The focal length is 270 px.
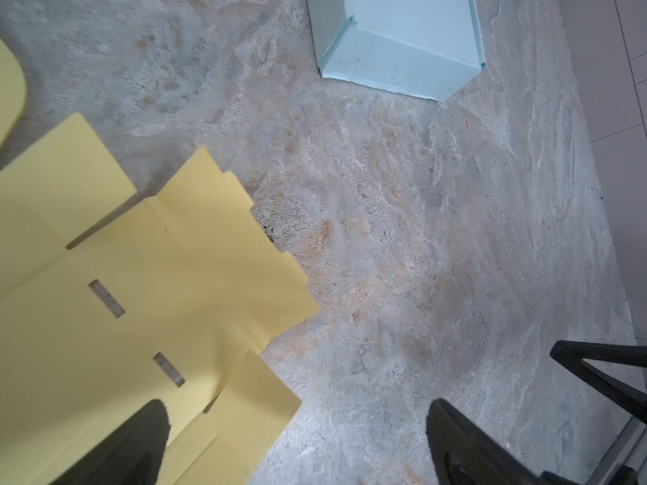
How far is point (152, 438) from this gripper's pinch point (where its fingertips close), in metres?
0.045

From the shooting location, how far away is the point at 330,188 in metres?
0.208

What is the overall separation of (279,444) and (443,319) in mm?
171

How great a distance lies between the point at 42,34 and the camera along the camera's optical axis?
0.417 ft

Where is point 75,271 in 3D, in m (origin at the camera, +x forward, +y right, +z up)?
(0.118, -0.119, -0.013)

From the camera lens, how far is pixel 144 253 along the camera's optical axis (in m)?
0.135

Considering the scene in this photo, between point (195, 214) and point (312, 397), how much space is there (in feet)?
0.425

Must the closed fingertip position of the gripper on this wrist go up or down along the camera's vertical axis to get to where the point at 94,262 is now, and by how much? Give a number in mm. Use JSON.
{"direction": "up", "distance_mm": 47}

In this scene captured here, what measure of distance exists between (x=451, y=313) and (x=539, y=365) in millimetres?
159

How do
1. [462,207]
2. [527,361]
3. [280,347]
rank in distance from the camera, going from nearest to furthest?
[280,347], [462,207], [527,361]

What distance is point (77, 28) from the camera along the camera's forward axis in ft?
0.445

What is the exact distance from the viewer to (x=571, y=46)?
564mm

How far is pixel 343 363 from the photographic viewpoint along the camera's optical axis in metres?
0.189

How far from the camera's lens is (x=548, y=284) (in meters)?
0.363

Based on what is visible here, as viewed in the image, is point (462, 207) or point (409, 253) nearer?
point (409, 253)

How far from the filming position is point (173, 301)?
0.455ft

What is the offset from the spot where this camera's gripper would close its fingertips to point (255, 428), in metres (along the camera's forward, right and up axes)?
(0.046, -0.026, -0.036)

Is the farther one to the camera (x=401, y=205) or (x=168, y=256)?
(x=401, y=205)

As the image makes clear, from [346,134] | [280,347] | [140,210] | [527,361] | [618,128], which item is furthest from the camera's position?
[618,128]

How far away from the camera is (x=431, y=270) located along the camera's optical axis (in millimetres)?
253

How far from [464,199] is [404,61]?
0.140m

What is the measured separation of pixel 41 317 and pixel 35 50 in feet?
0.400

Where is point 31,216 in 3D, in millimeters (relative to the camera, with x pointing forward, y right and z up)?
(113, -135, 12)

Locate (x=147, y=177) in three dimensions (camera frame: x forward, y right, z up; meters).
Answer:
(0.142, -0.097, 0.033)

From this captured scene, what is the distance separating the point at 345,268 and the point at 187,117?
0.139 m

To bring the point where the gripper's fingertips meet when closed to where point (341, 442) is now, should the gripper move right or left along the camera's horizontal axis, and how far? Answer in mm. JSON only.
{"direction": "right", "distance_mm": 22}
